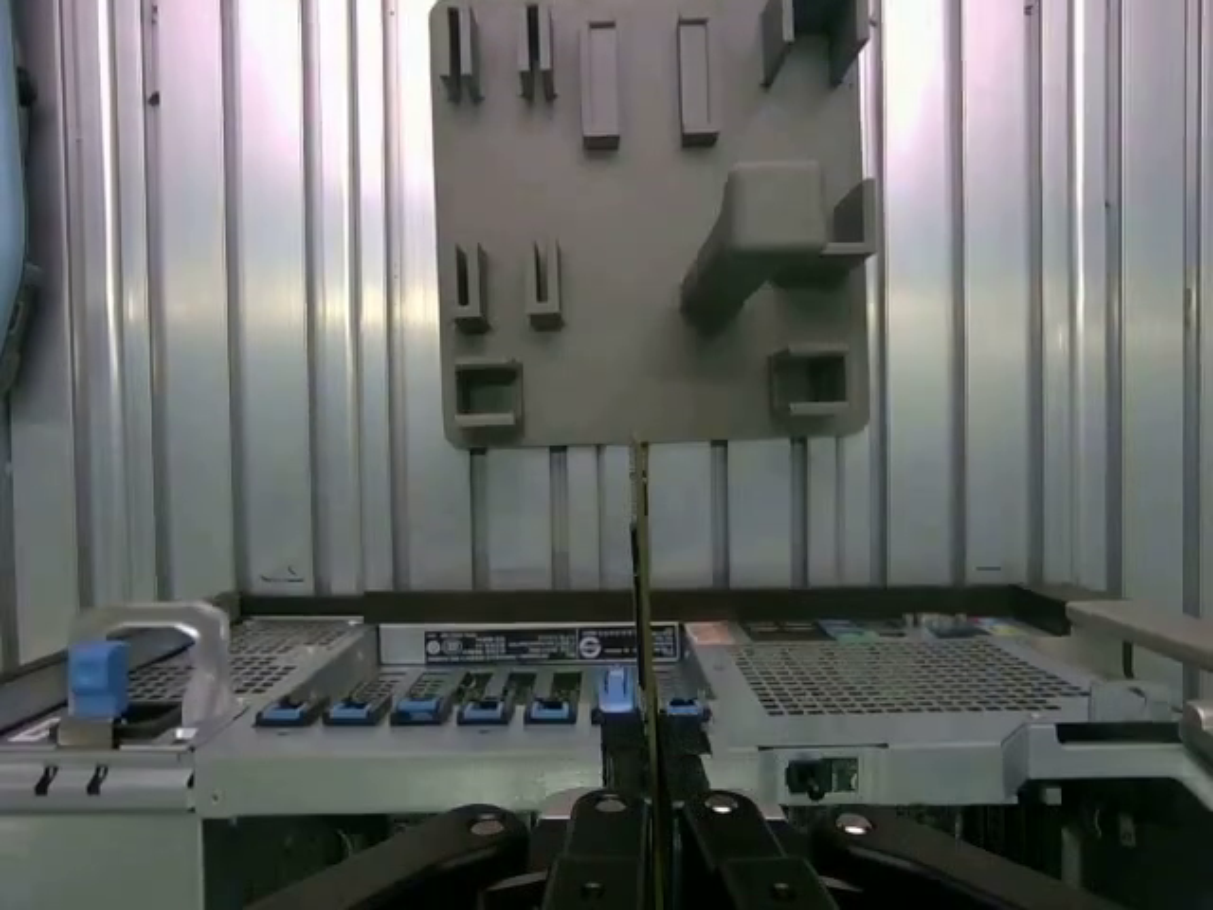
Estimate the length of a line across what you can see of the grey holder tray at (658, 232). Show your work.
Real span ≈ 20.1 cm
Edge pixels: (438, 225), (874, 210)
Span in the image = √((874 − 438)² + (225 − 210)²) = 436 px
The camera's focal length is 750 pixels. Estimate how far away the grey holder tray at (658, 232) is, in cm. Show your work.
Distance = focal length × real span / span in the image = 750 × 20.1 / 436 = 34.6 cm
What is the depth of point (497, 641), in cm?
35.4
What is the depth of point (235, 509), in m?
0.371
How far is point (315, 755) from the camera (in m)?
0.205
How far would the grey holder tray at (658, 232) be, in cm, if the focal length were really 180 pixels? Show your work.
Distance = focal length × real span / span in the image = 180 × 20.1 / 436 = 8.3 cm
